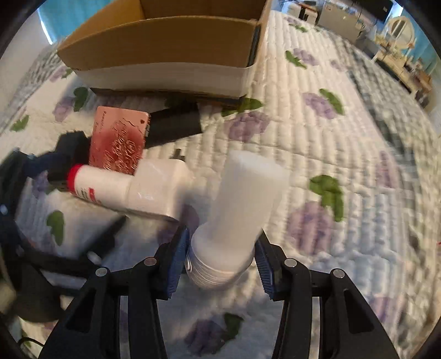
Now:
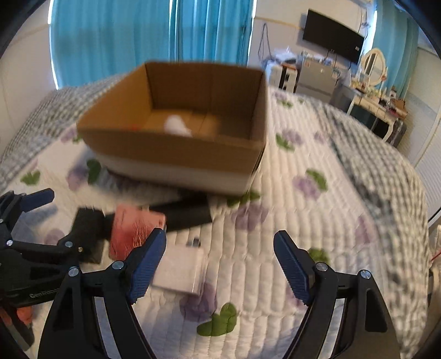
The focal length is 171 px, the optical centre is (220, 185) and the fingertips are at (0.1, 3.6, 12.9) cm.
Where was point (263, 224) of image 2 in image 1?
[263, 135]
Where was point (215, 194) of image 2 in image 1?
[208, 100]
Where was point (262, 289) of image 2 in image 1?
[256, 218]
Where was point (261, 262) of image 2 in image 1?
[257, 180]
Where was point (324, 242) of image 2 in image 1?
[338, 170]
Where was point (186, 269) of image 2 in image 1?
[162, 185]
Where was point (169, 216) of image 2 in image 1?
[152, 126]
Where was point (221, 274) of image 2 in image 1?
[208, 196]
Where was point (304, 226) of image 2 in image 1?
[314, 144]
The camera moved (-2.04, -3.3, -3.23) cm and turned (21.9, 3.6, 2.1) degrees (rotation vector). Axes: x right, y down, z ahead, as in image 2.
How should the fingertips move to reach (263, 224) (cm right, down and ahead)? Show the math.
In image 1: (263, 135)
Lens distortion: too large to triangulate
Depth by eye ≈ 18.8 cm
Right of the camera ≈ 5.0 cm
Down from the camera ≈ 4.5 cm
Offset = (right, down, depth) − fingertips = (5.0, 4.5, 18.8) − (0.1, 3.6, 12.9) = (4.9, 0.9, 5.9) cm
Would closing now pinch that exact spot? no
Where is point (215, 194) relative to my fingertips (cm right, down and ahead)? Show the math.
In image 1: (208, 100)
Lens distortion: too large to triangulate
Depth by eye ≈ 21.8 cm
Right of the camera = (x − centre x) × depth ÷ focal length = (215 − 220) × 21.8 ÷ 171 = -0.6 cm
Down from the camera = (y − centre y) × depth ÷ focal length = (194 − 185) × 21.8 ÷ 171 = 1.1 cm
Offset = (right, down, depth) − fingertips = (-0.6, 1.1, 21.8) − (0.1, 3.6, 12.9) = (-0.7, -2.5, 8.9) cm
Would closing now pinch that exact spot? no
